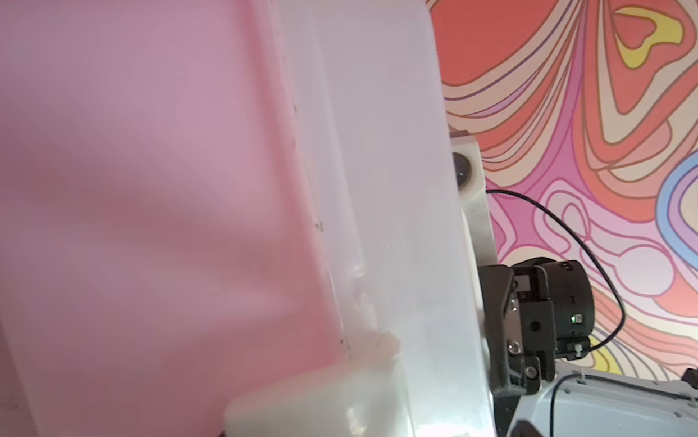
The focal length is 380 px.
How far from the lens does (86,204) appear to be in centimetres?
9.0

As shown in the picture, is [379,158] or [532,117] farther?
[532,117]

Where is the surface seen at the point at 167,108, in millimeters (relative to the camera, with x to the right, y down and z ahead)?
(-42, -24, 92)

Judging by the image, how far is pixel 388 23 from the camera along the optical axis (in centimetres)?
11.0

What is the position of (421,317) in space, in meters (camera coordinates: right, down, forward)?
(0.023, 0.028, 0.114)

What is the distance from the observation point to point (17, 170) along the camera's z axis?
0.279ft

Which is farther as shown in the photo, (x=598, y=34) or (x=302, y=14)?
(x=598, y=34)

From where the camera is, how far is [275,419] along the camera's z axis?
8.1cm

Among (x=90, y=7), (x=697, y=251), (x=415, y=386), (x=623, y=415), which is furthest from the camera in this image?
(x=697, y=251)

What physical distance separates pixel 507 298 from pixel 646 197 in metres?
0.58

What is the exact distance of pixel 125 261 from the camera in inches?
3.66

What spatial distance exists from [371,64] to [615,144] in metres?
0.68

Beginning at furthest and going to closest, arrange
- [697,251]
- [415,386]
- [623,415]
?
[697,251] → [623,415] → [415,386]

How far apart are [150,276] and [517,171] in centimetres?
66.7

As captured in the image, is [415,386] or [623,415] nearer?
[415,386]

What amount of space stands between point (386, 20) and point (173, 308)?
93 mm

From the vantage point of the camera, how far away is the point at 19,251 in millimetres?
87

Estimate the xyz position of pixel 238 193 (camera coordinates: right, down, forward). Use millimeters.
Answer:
(-27, -6, 97)

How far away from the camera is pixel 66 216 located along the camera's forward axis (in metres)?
0.09

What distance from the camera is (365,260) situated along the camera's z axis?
10.4cm

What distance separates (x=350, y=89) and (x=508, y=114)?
2.077 feet

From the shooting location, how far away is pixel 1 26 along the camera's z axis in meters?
0.08

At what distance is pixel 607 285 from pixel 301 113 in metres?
0.72
